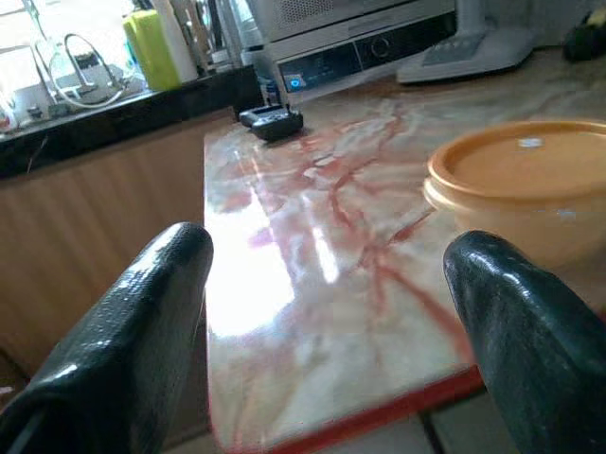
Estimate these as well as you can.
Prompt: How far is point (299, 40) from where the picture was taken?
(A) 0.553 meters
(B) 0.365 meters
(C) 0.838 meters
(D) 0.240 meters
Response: (C) 0.838 meters

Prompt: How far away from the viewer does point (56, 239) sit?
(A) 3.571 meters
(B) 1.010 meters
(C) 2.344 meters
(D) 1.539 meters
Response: (B) 1.010 meters

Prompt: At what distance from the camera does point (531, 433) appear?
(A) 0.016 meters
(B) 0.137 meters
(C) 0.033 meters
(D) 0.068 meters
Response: (D) 0.068 meters

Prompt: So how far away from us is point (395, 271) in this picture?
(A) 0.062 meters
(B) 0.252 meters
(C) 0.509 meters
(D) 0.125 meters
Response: (B) 0.252 meters

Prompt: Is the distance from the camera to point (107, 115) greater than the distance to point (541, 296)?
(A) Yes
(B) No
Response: (A) Yes

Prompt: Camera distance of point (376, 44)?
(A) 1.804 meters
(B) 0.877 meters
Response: (B) 0.877 meters

